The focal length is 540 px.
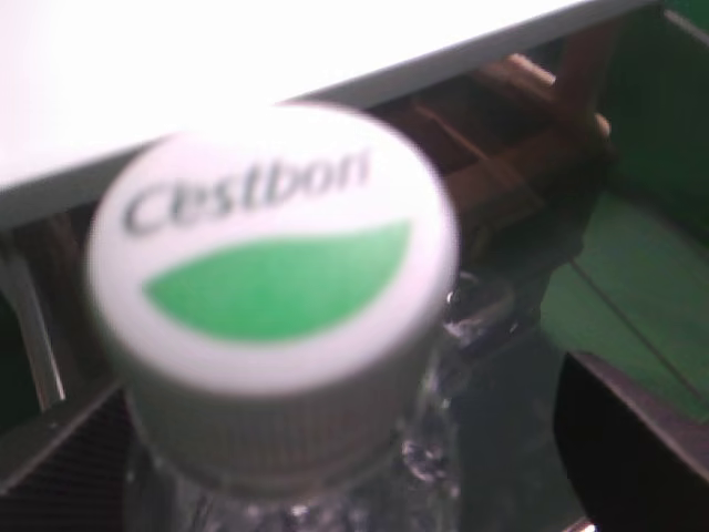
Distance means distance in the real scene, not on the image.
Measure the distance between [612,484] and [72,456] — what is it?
0.091 metres

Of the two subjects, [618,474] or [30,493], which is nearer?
[30,493]

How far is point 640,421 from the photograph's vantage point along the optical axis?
8.8 centimetres

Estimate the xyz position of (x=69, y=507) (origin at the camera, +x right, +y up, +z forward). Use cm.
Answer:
(-4.4, -4.0, 8.4)

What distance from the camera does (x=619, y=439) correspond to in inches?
3.74

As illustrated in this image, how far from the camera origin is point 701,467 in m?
0.075

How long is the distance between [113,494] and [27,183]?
126mm

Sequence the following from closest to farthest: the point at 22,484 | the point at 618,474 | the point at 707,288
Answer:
the point at 22,484 → the point at 618,474 → the point at 707,288

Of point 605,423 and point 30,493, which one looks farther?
point 605,423

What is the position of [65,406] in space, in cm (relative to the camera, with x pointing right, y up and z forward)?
(-4.8, -2.6, 9.2)

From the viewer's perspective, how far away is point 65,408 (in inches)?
3.57

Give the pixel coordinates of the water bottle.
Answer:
(278, 300)

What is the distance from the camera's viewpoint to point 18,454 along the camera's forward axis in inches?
3.04

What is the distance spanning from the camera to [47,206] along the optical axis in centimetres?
19.0

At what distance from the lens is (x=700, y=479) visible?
7.4 centimetres

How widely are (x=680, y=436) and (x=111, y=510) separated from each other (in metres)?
0.095

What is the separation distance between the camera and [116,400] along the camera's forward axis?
9.7 centimetres
